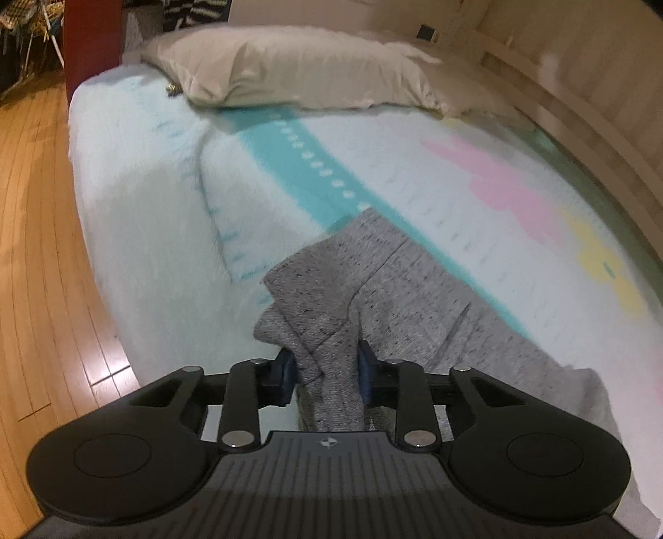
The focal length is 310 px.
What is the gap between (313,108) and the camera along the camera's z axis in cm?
40.3

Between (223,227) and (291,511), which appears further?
(223,227)

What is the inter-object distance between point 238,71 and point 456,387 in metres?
0.39

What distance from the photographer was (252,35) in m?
0.31

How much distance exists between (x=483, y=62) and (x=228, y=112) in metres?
1.13

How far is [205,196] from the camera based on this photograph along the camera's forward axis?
246 millimetres

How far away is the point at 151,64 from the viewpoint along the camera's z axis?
1.279ft

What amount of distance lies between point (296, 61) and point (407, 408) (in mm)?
432

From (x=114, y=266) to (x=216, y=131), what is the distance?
202mm

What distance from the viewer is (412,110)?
0.55 metres

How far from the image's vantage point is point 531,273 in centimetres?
33.3

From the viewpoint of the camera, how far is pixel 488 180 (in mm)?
456

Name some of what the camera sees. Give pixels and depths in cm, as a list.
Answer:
- pillow [298,71]: 35.3 cm
- bedspread [145,232]: 20.8 cm
- grey pants [398,299]: 19.9 cm

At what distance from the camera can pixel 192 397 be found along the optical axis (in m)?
0.08

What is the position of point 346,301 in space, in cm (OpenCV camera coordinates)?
(0.9, 1.4, 17.6)

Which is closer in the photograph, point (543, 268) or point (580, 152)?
point (543, 268)

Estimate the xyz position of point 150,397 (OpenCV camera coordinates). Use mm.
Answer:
(-54, 36, 75)
